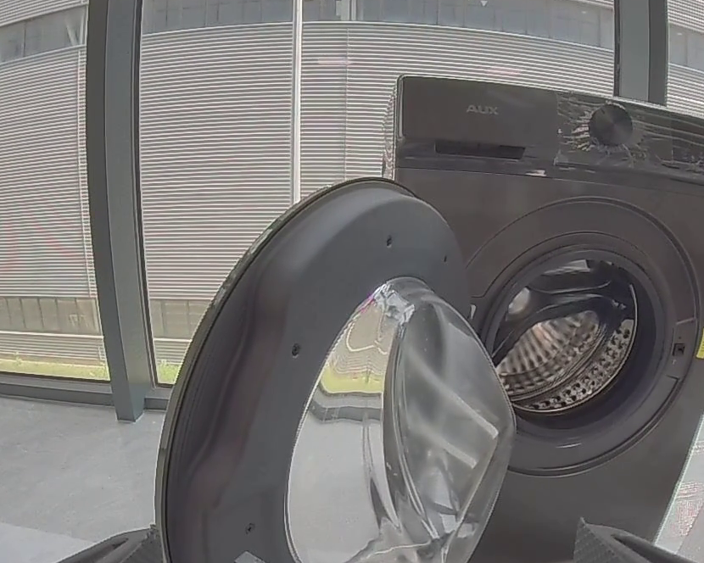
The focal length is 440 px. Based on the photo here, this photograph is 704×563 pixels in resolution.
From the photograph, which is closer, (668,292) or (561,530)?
(668,292)

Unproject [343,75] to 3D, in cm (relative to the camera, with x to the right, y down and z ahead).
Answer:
(-2.3, -56.6, 115.7)

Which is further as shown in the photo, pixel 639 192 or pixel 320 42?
pixel 320 42

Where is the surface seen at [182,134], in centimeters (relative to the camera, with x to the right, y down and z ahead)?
(-48.7, -42.9, 120.4)

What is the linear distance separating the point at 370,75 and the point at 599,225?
814mm

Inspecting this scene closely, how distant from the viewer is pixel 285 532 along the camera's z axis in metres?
0.284

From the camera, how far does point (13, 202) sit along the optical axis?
1.240m

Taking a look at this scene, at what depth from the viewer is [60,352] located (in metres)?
1.352

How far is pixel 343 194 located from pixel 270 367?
0.137 meters

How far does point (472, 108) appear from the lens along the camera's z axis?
1.773ft

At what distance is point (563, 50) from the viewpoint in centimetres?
111.8

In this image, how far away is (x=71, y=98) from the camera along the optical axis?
3.834ft

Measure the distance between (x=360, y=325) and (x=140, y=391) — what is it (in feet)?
3.952

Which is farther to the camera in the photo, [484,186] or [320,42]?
[320,42]

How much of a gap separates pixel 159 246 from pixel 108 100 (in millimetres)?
445

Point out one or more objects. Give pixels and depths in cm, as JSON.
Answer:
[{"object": "washing machine", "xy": [582, 322], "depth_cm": 67.1}]

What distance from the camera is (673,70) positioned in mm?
1059

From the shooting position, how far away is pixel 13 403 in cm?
127.5
